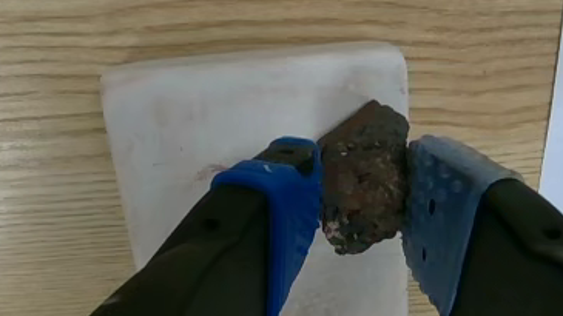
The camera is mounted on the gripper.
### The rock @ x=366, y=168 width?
roughly 0.019m

